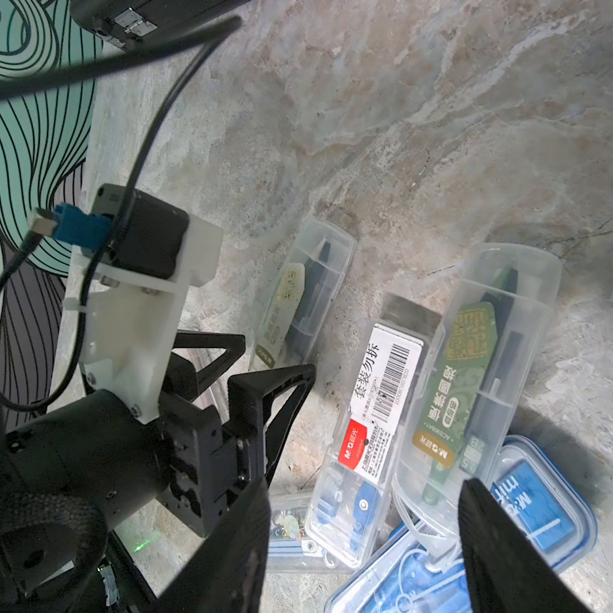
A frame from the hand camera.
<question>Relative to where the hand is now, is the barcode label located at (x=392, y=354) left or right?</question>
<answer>right</answer>
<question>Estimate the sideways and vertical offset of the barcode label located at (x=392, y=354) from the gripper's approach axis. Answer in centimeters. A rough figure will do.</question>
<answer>right: 2 cm and down: 2 cm</answer>
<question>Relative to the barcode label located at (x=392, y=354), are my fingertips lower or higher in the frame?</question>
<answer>lower</answer>
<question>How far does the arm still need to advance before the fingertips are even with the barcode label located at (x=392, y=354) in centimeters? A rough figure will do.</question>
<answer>~10 cm</answer>
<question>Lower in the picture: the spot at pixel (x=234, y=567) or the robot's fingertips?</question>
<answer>the spot at pixel (x=234, y=567)</answer>
